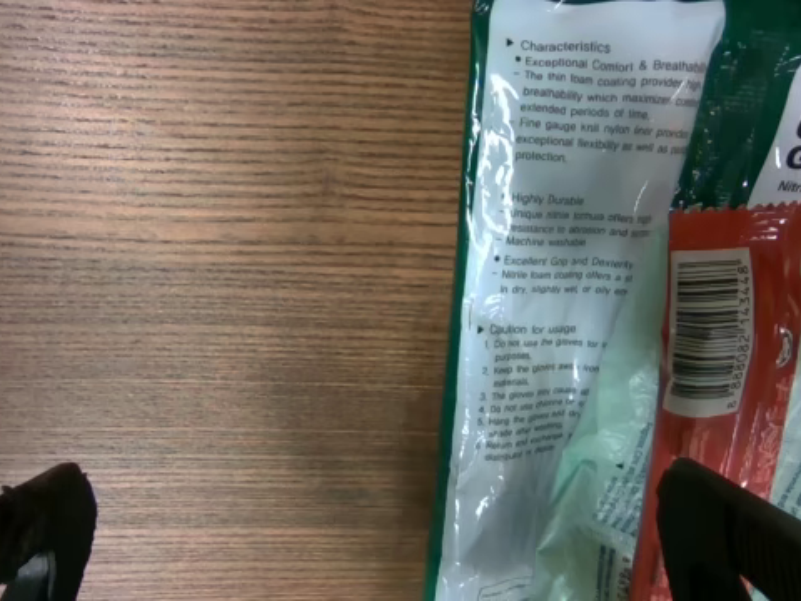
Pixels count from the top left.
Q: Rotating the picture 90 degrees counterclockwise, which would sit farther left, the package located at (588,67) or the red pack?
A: the package
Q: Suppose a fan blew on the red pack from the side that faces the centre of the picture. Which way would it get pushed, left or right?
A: right
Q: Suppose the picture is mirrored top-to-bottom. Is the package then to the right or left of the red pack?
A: left
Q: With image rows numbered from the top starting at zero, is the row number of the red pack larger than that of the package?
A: yes
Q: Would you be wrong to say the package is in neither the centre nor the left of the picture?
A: no
